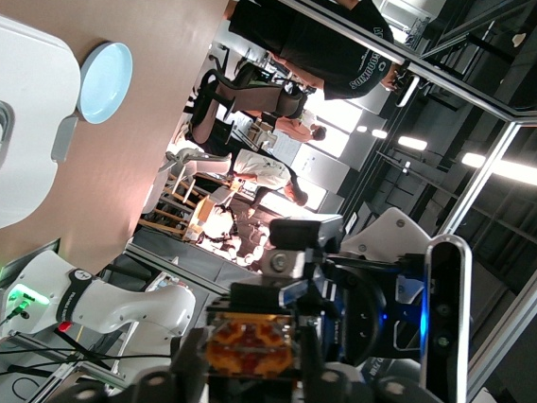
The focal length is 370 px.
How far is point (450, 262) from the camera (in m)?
0.228
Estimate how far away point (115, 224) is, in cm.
131.1
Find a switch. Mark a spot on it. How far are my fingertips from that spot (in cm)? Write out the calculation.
Where the fingertips would meet: pixel (253, 347), depth: about 16.4 cm
Switch: pixel (249, 341), depth: about 13.3 cm
Ahead = object depth - fingertip depth = 13.3 - 16.4 = -3.1 cm
Right of the fingertips: about 0.1 cm
Down from the fingertips: about -1.4 cm
Straight-line distance = sqrt(ahead^2 + right^2 + down^2) = sqrt((-3.1)^2 + 0.1^2 + (-1.4)^2) = 3.4 cm
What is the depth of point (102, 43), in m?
0.737
